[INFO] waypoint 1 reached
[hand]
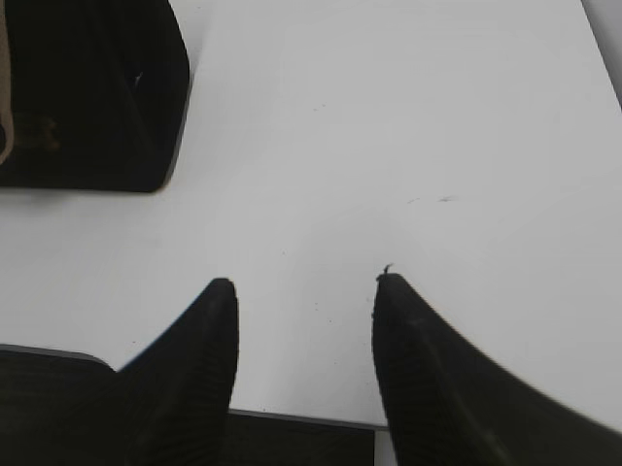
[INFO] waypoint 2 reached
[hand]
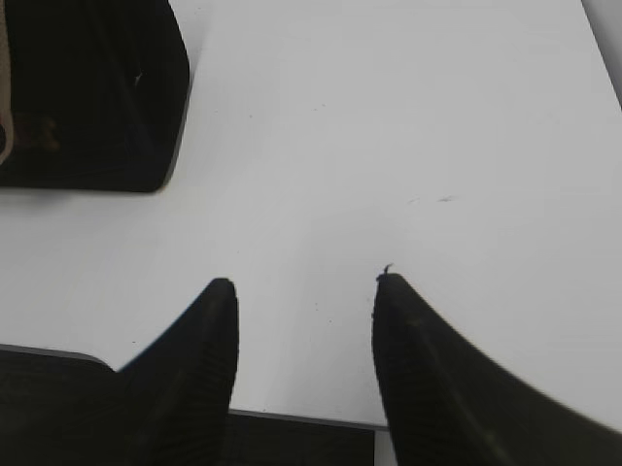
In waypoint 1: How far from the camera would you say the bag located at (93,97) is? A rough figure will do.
33 cm.
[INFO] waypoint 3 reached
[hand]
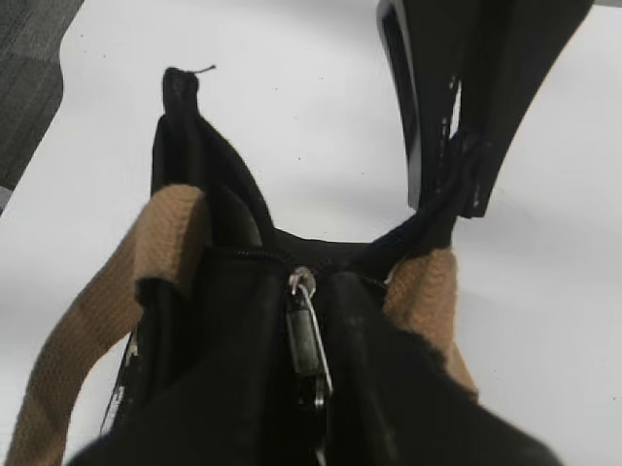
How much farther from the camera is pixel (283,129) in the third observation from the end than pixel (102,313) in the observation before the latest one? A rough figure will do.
9 cm.
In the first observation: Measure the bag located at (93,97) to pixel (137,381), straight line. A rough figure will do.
30 cm.
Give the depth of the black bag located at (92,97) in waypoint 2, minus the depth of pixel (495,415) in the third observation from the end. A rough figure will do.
26 cm.
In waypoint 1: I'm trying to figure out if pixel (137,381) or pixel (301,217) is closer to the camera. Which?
Pixel (137,381).
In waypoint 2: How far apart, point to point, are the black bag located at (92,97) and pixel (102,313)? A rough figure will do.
15 cm.
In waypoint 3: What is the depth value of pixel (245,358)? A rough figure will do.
8 cm.
